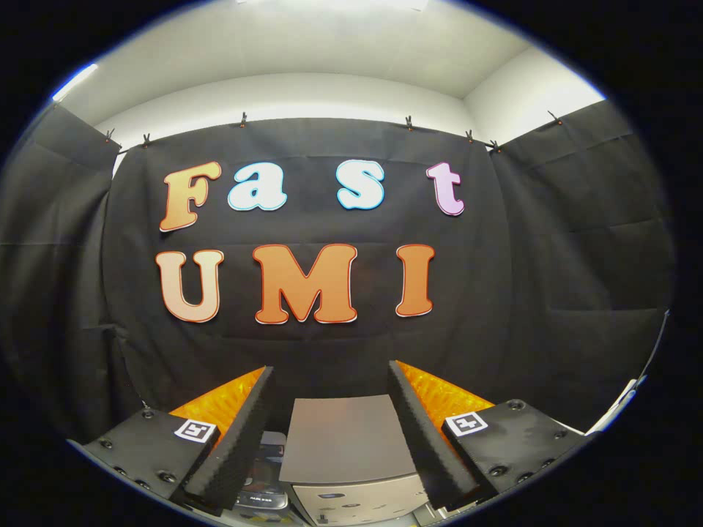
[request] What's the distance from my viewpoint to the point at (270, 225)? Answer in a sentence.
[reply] The point at (270, 225) is at a depth of 84.5 cm.
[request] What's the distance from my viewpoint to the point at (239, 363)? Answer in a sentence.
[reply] The point at (239, 363) is at a depth of 80.6 cm.
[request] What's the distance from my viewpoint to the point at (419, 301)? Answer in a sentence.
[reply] The point at (419, 301) is at a depth of 91.5 cm.
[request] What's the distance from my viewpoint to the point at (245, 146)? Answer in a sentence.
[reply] The point at (245, 146) is at a depth of 88.1 cm.
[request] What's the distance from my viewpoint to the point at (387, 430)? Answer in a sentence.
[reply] The point at (387, 430) is at a depth of 37.6 cm.
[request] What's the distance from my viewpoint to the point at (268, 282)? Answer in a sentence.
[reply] The point at (268, 282) is at a depth of 82.0 cm.
